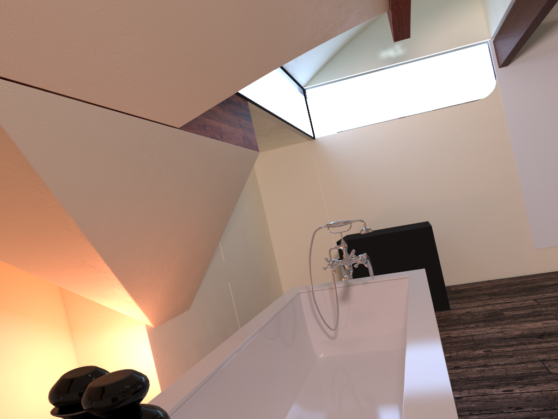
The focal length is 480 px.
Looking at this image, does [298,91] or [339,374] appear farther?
[298,91]

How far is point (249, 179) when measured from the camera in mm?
5570

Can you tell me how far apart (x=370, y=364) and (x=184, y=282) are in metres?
1.35

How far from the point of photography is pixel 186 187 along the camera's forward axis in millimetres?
2481

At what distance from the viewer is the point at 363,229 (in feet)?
8.21

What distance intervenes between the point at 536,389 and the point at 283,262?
11.9 feet

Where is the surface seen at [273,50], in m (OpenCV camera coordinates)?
(-0.02, -0.79, 2.15)

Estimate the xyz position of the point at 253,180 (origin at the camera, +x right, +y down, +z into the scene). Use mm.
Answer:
(-299, -566, 5702)

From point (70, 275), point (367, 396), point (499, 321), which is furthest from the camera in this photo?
point (499, 321)

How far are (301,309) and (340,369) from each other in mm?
443

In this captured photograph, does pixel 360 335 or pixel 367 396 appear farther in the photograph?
pixel 360 335

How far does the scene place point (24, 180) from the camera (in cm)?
150

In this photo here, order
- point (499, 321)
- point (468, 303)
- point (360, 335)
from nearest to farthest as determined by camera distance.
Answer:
point (360, 335), point (499, 321), point (468, 303)

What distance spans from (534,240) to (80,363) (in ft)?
14.8

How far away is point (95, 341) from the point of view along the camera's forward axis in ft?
10.1

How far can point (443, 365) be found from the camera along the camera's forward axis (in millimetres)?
1199

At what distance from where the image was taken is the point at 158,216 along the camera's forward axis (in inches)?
92.7

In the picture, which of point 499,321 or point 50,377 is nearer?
point 50,377

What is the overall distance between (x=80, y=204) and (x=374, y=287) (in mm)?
1607

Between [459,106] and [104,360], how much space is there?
4.31 m

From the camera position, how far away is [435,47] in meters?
5.26

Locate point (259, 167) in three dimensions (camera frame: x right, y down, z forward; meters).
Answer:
(-0.23, -0.74, 5.82)

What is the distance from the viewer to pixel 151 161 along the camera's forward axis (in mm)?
2050
